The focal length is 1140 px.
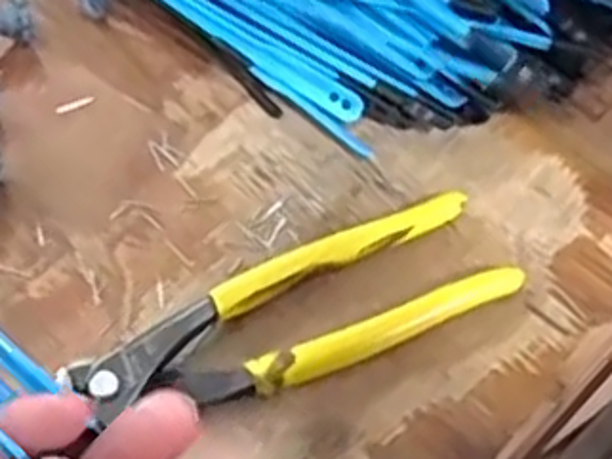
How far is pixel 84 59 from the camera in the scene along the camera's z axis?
482mm

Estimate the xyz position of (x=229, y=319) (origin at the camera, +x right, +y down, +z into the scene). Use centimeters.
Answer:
(-2.7, 3.2, 40.4)

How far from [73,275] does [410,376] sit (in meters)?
0.128

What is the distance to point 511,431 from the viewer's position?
1.277 ft

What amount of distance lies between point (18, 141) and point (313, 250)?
0.436 ft

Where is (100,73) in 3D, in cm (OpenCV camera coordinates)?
(-8.7, -6.6, 47.8)

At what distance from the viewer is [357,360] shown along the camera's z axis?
40.0 cm

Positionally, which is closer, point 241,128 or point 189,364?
point 189,364

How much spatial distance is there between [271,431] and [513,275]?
4.14 inches

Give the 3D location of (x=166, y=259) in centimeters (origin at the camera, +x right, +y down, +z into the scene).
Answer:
(-5.2, 1.1, 42.3)

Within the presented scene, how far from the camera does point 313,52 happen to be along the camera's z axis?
45.7 centimetres

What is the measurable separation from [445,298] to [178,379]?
3.95 inches

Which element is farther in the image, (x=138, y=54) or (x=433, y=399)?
(x=138, y=54)

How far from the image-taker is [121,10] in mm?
501

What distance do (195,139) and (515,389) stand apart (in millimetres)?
162

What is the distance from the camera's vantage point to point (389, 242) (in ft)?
1.398

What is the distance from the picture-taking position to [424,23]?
438 mm

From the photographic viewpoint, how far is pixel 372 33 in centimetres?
44.9

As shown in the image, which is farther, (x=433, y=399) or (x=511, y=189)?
(x=511, y=189)

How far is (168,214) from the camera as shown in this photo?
1.430 feet

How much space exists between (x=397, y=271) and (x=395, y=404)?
0.179ft
